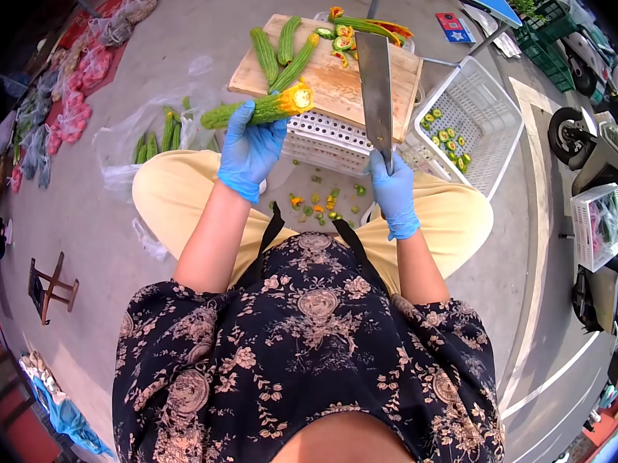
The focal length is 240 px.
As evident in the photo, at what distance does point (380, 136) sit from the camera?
0.307 meters

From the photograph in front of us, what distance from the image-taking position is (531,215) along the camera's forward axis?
90.2 cm

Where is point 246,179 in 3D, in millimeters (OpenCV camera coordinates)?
(-82, -68, 297)

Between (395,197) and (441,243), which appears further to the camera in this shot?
(441,243)

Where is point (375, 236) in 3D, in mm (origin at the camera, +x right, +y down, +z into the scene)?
(142, 11, 498)

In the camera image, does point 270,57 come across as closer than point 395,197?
No

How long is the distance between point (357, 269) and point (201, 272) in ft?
0.799

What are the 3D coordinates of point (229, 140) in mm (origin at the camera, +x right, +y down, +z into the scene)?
(-98, -114, 268)

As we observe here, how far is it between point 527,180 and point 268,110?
1.455 m

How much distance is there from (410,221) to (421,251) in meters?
0.050

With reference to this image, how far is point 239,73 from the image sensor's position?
1.829 feet

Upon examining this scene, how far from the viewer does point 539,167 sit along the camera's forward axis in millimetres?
874

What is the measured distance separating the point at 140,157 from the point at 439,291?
1.376 meters

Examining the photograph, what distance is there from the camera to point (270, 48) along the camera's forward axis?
0.504 metres

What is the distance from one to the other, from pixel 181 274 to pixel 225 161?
0.181 metres

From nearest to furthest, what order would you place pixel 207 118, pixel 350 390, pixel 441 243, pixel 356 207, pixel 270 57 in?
pixel 350 390, pixel 207 118, pixel 441 243, pixel 270 57, pixel 356 207

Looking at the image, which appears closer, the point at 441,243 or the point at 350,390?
the point at 350,390

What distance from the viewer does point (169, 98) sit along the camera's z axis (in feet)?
3.149

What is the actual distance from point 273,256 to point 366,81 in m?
0.307

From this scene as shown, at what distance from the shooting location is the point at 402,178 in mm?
323

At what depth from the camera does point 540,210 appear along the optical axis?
886mm

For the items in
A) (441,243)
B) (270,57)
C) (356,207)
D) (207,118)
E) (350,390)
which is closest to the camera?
(350,390)

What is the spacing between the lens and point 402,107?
0.557m
